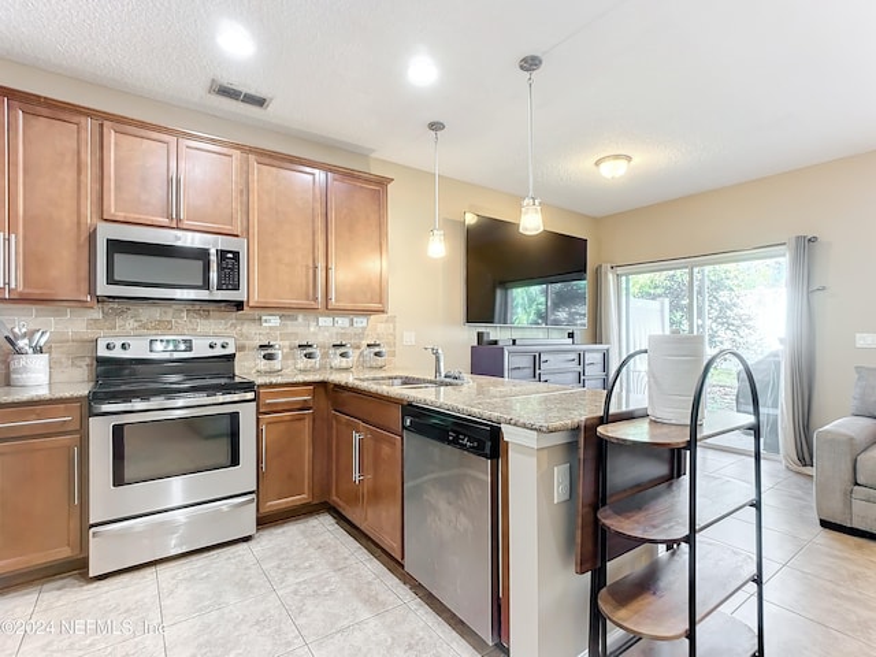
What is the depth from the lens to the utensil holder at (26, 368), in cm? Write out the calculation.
Edge pixels: (9, 370), (50, 370)
Physical size parallel to the image plane ≈ 22.0 cm
Apparent size = 50 - 9 = 41 px
Focal length ≈ 440 px
Distance = focal length · physical size / apparent size = 440 · 22.0 / 41 = 236.1 cm
